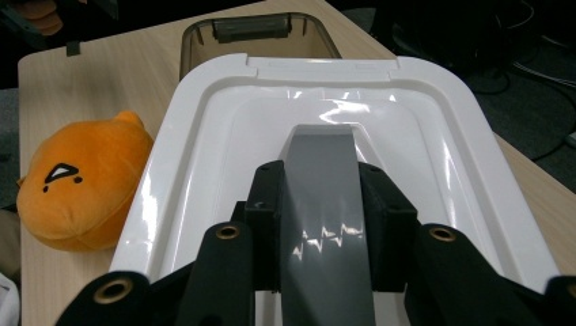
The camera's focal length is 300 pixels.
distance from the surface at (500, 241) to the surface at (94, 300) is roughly 121 mm
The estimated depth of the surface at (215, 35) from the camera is 361 mm.
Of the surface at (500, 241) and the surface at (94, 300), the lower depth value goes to the surface at (94, 300).
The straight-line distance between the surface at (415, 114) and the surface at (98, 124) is 295 mm.
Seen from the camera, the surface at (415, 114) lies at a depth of 161 mm.
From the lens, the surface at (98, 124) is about 297 mm away.
